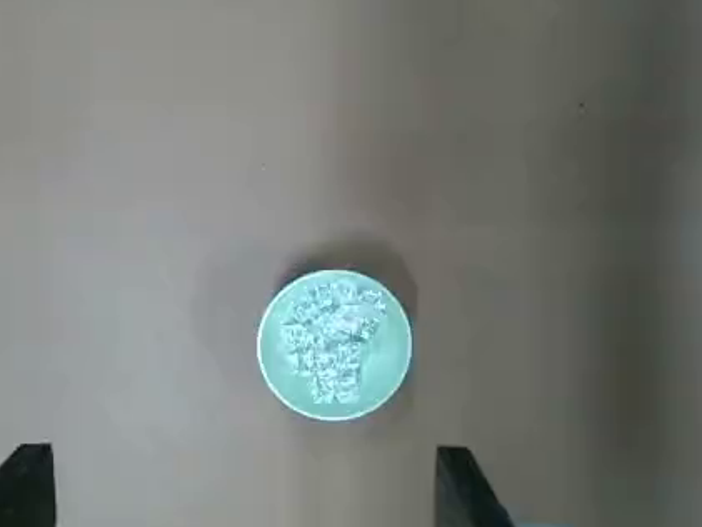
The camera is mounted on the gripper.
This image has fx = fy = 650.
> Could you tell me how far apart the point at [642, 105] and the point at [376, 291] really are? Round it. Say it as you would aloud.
thirty-one centimetres
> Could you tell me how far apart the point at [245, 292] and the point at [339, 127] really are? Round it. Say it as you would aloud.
eighteen centimetres
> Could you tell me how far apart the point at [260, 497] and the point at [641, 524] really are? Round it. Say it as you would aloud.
thirty-eight centimetres
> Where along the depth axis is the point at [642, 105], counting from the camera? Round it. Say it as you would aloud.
sixty-three centimetres
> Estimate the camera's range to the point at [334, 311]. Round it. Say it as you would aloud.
sixty-one centimetres
